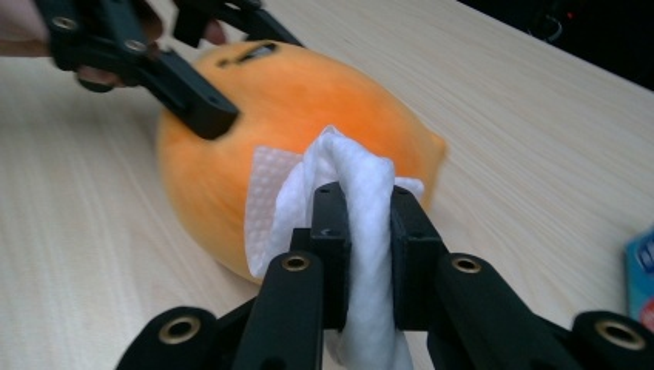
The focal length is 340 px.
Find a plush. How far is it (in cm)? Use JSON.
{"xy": [296, 91], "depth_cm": 13.0}
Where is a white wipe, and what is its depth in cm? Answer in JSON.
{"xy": [366, 347], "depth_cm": 7.6}
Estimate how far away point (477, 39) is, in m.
0.435
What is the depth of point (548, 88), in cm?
36.6
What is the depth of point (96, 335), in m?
0.158
